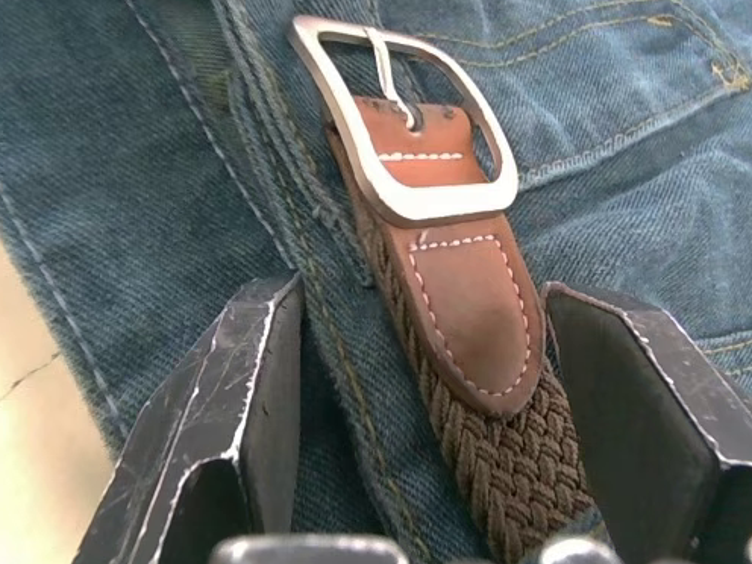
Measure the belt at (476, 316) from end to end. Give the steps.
True span: about 9.9 cm
Opposite edges: (379, 31), (551, 534)
Span in pixels = sqrt((551 - 379)^2 + (534 - 31)^2) = 532 px
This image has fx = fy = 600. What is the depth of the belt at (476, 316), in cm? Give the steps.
Depth = focal length * true span / span in pixels = 600 * 9.9 / 532 = 11.2 cm
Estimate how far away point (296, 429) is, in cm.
8.1
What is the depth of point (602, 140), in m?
0.144
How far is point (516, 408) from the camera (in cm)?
9.9
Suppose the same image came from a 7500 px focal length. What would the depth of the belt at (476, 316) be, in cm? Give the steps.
Depth = focal length * true span / span in pixels = 7500 * 9.9 / 532 = 139.6 cm
